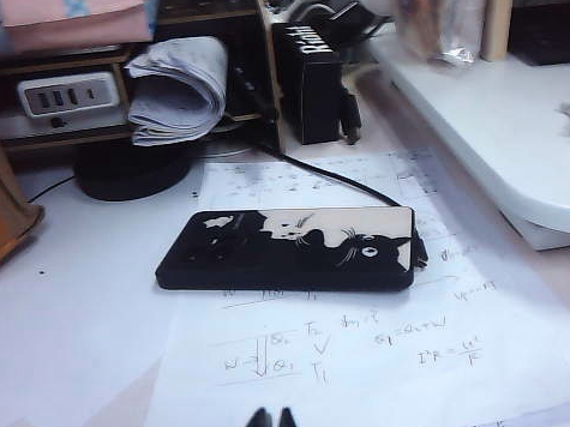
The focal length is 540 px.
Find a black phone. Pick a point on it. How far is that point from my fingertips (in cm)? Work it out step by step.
Where the fingertips would meet: at (277, 415), depth ≈ 9.6 cm
Black phone: at (292, 250), depth ≈ 35.9 cm
Ahead = object depth − fingertip depth = 35.9 − 9.6 = 26.3 cm
Right of the fingertips ≈ -1.5 cm
Down from the fingertips ≈ -0.6 cm
Straight-line distance = √(ahead² + right² + down²) = √(26.3² + (-1.5)² + (-0.6)²) = 26.3 cm
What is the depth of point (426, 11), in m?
0.50
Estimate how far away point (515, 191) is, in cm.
33.7
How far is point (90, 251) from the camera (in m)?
0.40
